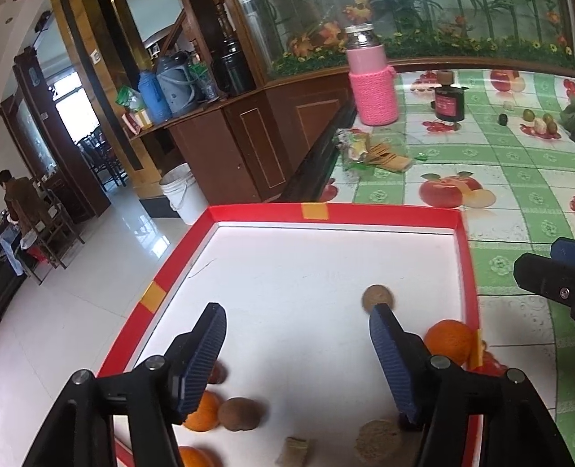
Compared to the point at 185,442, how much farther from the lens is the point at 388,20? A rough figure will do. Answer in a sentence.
The front-to-back separation from the point at 185,442 back to the point at 388,20 is 80 centimeters.
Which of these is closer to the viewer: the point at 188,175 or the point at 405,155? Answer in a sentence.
When the point at 188,175 and the point at 405,155 are compared by distance to the camera, the closer is the point at 405,155.
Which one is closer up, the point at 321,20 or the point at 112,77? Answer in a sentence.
Of the point at 321,20 and the point at 112,77, the shallower in depth is the point at 321,20.
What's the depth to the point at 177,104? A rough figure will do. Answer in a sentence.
From where the picture was taken, the point at 177,104 is about 132 centimeters away.
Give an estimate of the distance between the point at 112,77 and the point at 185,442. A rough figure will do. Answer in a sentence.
As the crow flies, the point at 112,77 to the point at 185,442 is 207 centimeters.
